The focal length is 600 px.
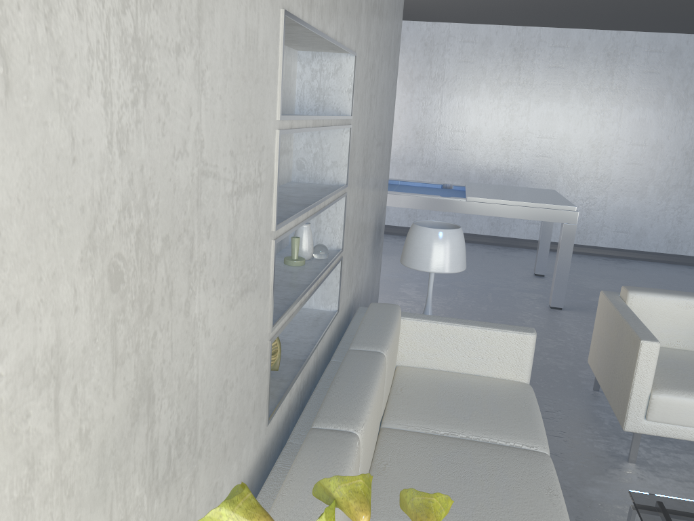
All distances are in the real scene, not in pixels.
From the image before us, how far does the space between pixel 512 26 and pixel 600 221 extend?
244 centimetres

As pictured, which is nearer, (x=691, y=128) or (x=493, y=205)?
(x=493, y=205)

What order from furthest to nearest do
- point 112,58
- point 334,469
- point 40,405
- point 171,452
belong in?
point 334,469 → point 171,452 → point 112,58 → point 40,405

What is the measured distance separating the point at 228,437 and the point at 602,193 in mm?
6619

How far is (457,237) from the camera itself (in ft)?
9.95

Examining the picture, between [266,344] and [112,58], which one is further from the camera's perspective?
[266,344]

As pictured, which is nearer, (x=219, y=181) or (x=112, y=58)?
(x=112, y=58)

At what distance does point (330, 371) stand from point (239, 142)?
1.15 metres

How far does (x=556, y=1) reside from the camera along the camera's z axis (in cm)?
521

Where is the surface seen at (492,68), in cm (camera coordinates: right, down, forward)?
(165, -219, 684)

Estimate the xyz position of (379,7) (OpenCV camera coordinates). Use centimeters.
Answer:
(14, -110, 261)

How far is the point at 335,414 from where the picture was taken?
1.67 meters

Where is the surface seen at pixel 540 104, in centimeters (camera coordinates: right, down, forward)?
(220, -177, 683)

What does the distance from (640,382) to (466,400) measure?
0.85m

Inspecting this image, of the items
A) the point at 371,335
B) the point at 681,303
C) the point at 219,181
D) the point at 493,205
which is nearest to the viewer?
the point at 219,181

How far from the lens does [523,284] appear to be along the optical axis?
563cm

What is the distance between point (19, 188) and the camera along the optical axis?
1.84 ft

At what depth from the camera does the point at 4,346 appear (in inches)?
22.2

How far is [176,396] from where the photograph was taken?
0.96 metres

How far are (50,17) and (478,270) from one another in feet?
18.7

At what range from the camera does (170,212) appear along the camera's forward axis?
34.2 inches

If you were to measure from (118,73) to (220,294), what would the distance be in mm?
491

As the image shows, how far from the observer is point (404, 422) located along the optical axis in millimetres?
2220
